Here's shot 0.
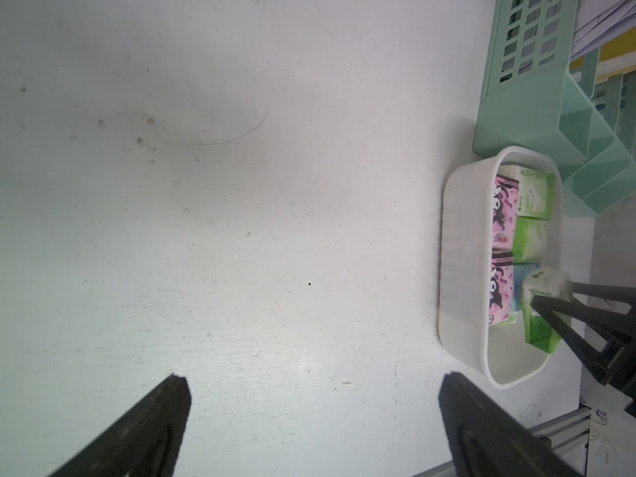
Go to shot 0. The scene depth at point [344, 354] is 26.7 centimeters.
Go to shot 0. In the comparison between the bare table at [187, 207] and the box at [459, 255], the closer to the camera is the bare table.
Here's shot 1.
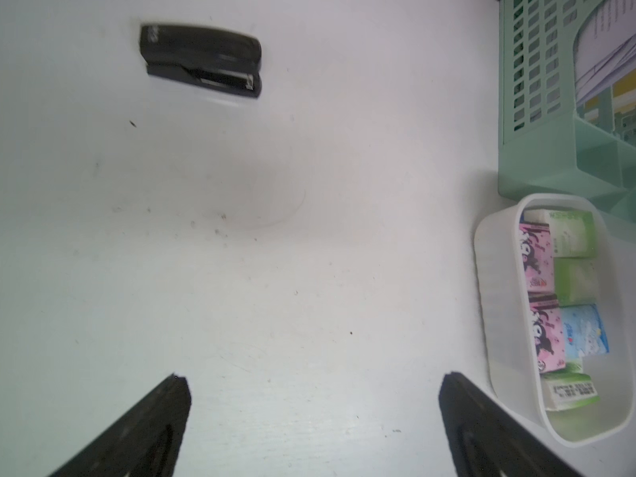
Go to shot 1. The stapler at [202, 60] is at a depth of 23.4 centimeters.
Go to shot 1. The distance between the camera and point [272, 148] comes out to 27.9 centimeters.
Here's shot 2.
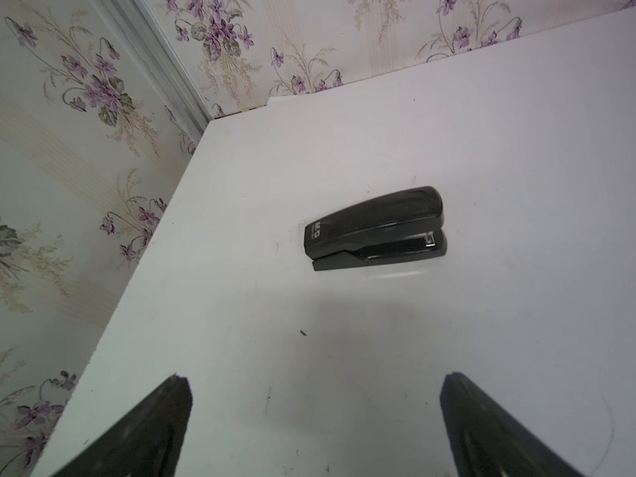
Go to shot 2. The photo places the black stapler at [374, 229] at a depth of 18.5 centimeters.
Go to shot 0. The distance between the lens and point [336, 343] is 26.1 centimeters.
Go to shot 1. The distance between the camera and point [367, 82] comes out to 33.1 centimeters.
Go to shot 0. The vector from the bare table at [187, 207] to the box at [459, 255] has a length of 28.1 centimeters.
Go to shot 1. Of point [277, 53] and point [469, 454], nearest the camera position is point [469, 454].
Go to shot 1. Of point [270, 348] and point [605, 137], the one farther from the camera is point [605, 137].
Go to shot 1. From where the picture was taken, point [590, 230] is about 32.2 centimeters away.
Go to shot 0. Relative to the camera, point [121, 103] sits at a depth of 17.3 centimeters.
